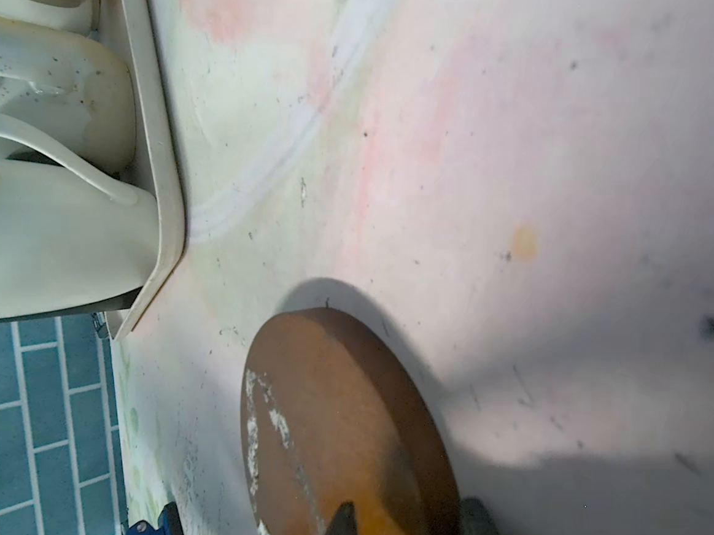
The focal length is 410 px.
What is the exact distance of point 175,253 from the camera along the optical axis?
0.842ft

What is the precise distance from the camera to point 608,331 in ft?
0.214

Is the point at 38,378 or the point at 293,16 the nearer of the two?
the point at 293,16

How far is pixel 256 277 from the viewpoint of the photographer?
7.10 inches

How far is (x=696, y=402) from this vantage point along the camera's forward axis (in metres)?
0.055

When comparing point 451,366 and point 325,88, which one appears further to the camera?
point 325,88

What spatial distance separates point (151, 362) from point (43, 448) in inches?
13.83

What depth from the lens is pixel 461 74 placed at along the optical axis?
0.285 ft

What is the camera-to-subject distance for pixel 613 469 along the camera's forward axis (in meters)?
0.065

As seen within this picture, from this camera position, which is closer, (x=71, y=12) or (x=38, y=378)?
(x=71, y=12)

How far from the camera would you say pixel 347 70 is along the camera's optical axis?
0.120 meters

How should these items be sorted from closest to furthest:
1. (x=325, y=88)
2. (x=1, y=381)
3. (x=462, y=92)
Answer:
(x=462, y=92) < (x=325, y=88) < (x=1, y=381)

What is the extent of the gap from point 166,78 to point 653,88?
266 mm

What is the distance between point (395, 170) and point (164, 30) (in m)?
0.217

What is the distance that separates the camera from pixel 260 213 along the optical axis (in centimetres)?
17.3

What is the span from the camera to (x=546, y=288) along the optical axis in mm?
74

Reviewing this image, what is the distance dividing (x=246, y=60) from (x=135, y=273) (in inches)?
6.44

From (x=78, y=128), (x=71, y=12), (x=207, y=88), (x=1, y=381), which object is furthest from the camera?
(x=1, y=381)

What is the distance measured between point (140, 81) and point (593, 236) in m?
0.260

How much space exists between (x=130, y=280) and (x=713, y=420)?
297 millimetres

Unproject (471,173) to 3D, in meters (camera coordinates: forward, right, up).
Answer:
(0.086, 0.025, 0.018)

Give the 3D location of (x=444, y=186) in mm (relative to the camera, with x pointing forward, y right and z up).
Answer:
(93, 20, 17)

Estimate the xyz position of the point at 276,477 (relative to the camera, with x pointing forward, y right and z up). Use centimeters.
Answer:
(14.6, -2.7, -6.9)
